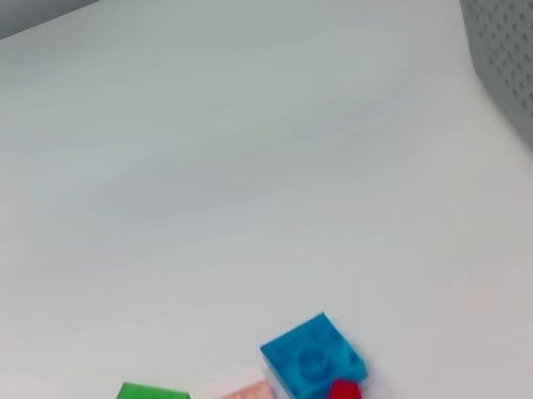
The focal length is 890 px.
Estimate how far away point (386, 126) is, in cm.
48.8
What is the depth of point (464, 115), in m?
0.474
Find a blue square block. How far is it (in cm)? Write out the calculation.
Position in the image: (310, 357)
Opposite edges: (280, 381), (348, 343)
Apparent span = sqrt((348 - 280)^2 + (381 - 343)^2) = 78 px
Physical span ≈ 3.2 cm
Depth = focal length * physical span / apparent span = 890 * 3.2 / 78 = 36.5 cm
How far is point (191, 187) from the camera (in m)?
0.501
